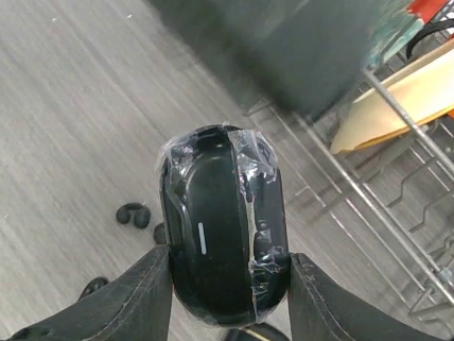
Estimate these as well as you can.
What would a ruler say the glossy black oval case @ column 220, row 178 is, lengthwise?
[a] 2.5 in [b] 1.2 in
a

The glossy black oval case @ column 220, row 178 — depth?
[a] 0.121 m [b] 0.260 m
a

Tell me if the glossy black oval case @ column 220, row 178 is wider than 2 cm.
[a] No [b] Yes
b

